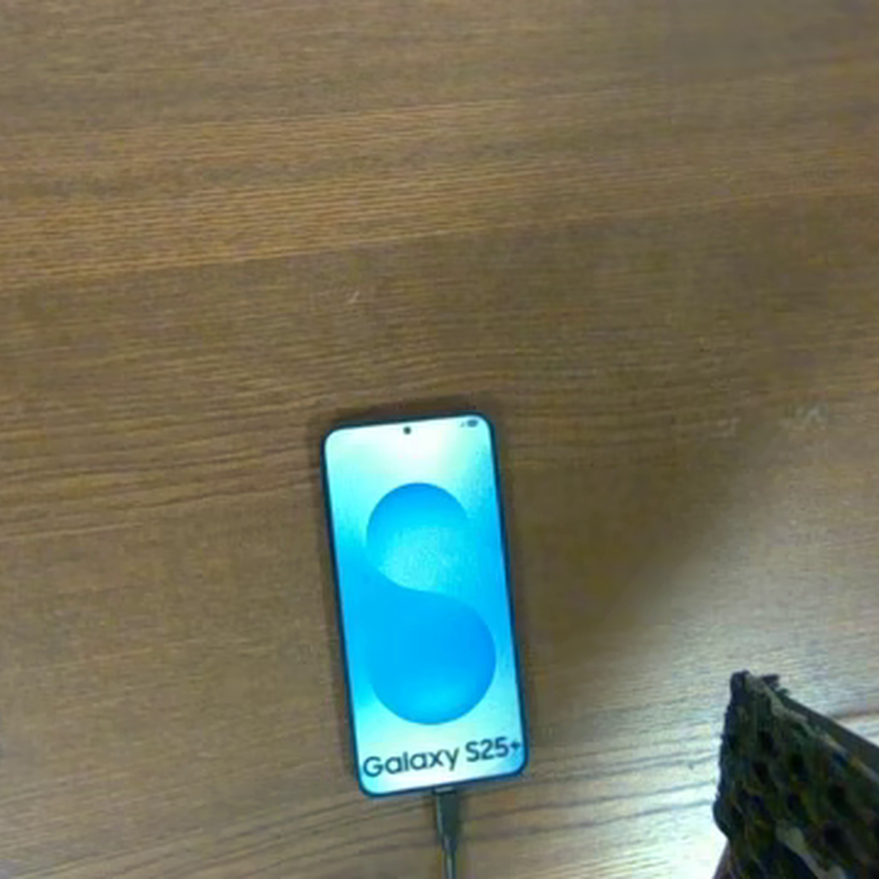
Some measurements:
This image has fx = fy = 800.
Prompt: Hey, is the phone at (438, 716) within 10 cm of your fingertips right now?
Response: No

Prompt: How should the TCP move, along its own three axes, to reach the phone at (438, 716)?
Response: Right by 3.3 cm; down by 18.2 cm; forward by 18.1 cm

